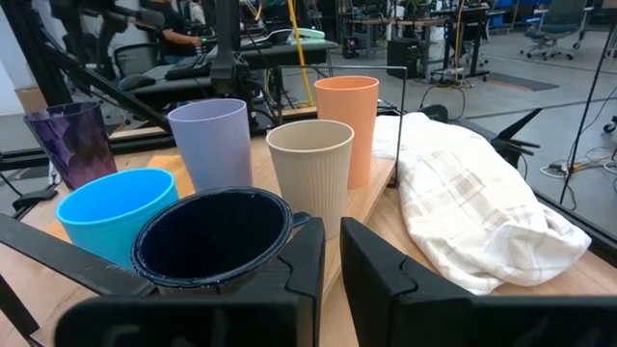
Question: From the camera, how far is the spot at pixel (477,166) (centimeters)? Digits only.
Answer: 41.9

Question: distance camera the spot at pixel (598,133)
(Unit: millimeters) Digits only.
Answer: 2773

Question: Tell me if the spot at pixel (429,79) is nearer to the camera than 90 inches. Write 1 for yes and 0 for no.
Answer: 0

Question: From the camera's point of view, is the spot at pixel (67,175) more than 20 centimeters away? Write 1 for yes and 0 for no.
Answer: 1

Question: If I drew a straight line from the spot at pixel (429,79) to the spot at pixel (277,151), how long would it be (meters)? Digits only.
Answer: 4.433

